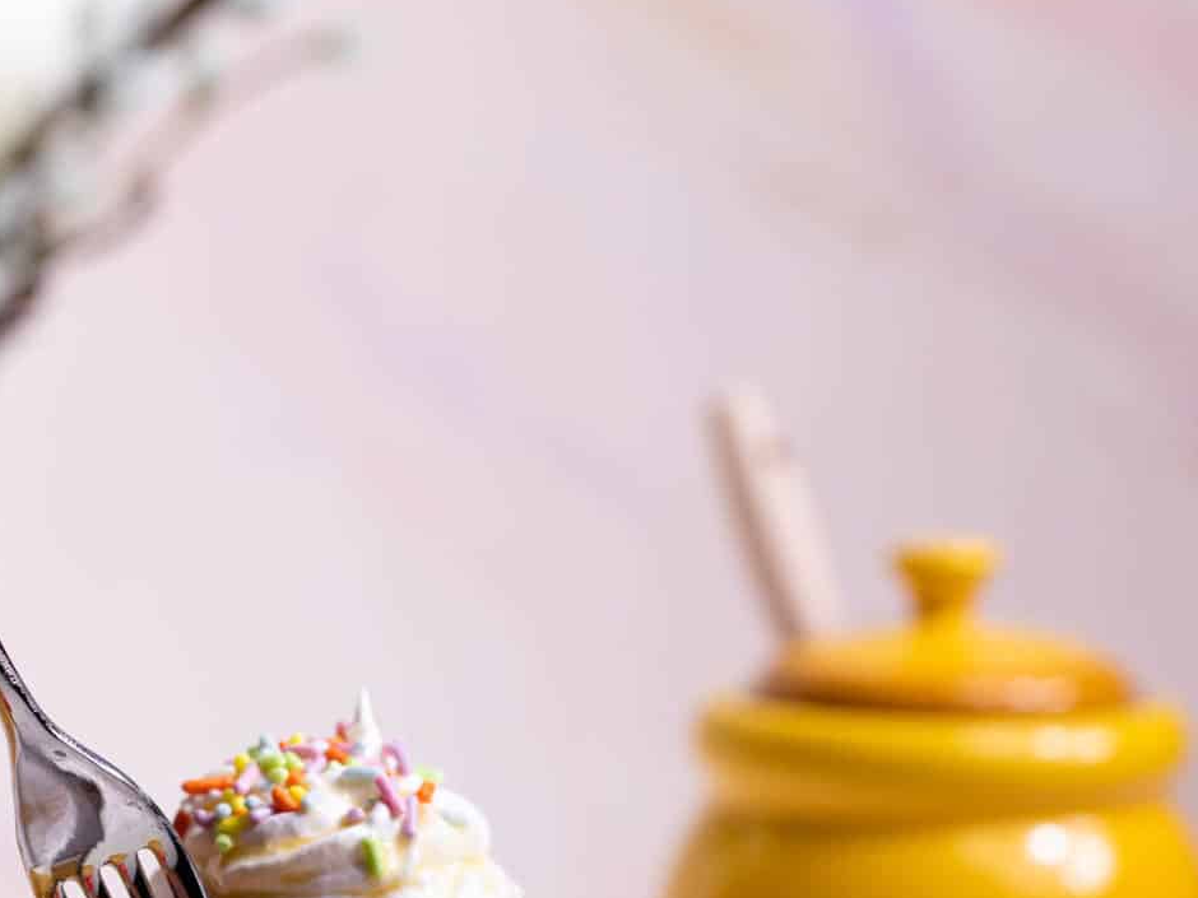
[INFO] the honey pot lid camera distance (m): 0.86
